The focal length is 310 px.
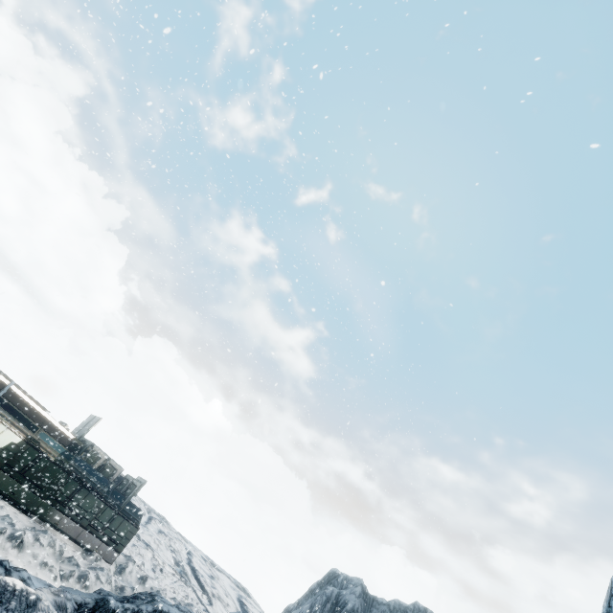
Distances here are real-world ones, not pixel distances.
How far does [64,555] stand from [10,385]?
472 inches

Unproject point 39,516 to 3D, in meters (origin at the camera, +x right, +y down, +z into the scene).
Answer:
(-17.69, 13.94, 20.33)

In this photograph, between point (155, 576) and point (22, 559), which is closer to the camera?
point (22, 559)

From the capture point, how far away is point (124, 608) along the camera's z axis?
1369cm

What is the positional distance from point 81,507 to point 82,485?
1472 mm

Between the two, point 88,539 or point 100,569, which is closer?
point 100,569

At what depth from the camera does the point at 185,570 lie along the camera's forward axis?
125ft

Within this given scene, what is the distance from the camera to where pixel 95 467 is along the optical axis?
2444cm

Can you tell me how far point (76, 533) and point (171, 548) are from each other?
25505 millimetres

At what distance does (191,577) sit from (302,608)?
15.9 m

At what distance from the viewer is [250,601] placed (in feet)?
178

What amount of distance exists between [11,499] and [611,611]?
34.3 meters

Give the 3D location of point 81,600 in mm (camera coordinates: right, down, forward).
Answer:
(-10082, 13177, 13758)

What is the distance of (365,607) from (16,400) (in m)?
35.2

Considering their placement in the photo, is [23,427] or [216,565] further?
[216,565]

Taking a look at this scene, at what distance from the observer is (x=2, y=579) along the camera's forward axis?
8.98m

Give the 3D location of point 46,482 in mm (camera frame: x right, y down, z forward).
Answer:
(-17658, 11935, 20812)

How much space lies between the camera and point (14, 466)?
19.8 m

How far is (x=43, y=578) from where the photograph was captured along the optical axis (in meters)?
16.3

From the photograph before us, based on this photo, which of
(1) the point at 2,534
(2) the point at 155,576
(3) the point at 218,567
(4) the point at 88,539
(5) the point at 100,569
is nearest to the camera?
(1) the point at 2,534

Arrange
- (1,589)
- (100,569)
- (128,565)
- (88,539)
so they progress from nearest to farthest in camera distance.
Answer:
(1,589), (100,569), (88,539), (128,565)

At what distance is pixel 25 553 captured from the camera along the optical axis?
53.8 feet

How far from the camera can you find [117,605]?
1363 cm
